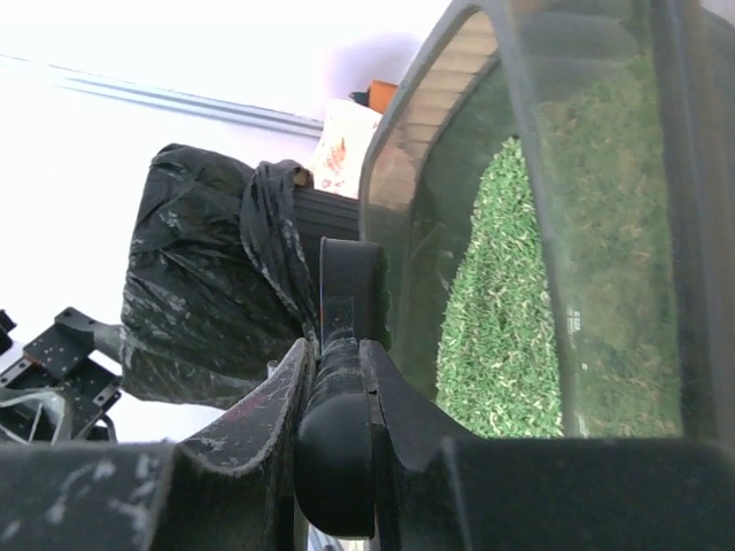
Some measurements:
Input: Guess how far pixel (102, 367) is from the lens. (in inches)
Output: 19.3in
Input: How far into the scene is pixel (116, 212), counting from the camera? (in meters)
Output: 0.931m
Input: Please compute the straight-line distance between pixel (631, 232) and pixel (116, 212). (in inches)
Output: 38.0in
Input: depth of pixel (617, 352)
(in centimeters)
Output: 14.4cm
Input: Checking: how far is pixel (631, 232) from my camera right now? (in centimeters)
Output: 15.2cm
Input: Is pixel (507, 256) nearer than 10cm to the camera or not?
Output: no
